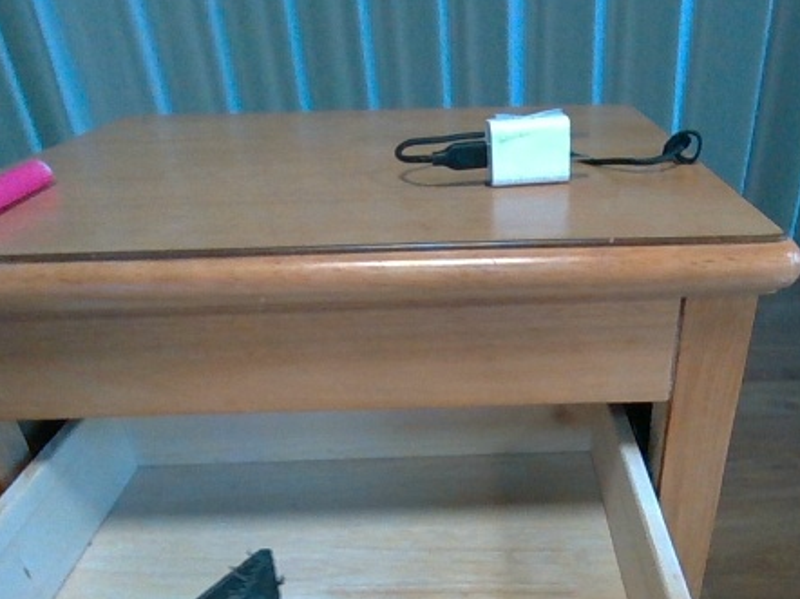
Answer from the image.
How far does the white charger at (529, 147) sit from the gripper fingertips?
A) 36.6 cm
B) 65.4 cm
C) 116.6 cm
A
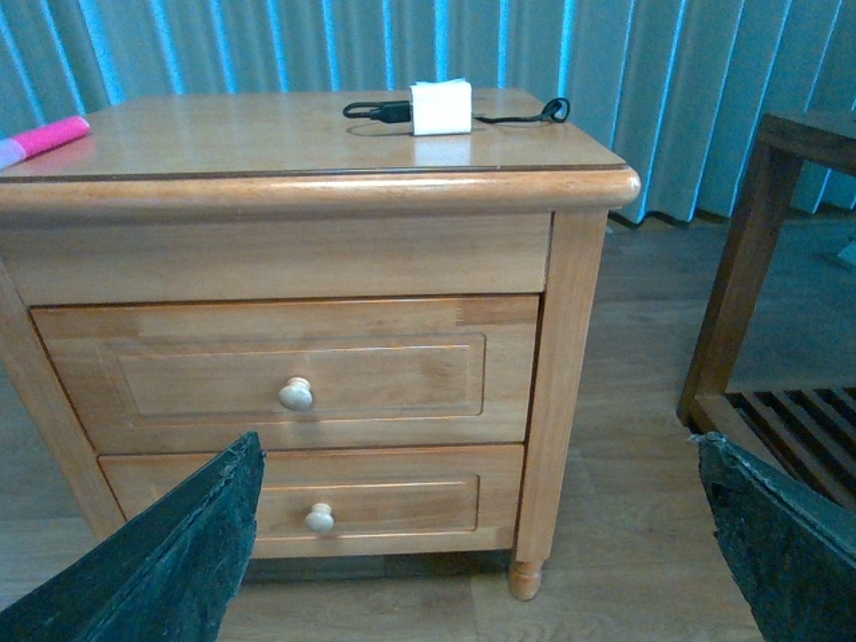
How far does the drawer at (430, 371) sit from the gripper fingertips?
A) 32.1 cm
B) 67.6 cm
A
